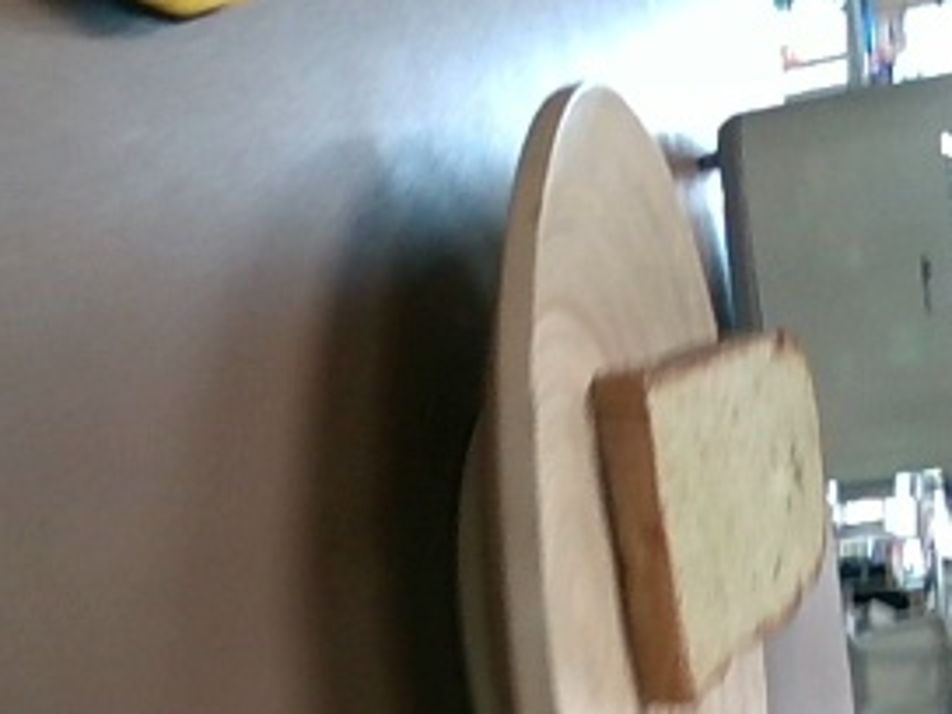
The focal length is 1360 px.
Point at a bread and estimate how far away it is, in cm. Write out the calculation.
Position in the image: (708, 432)
Opposite edges: (696, 350), (740, 648)
Span in pixels = sqrt((740 - 696)**2 + (648 - 350)**2) = 301 px
Physical span ~ 8.8 cm
Distance from the camera = focal length * physical span / span in pixels = 1360 * 8.8 / 301 = 39.8 cm
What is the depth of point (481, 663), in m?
0.314
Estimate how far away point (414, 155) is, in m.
0.357
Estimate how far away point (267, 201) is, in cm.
27.4
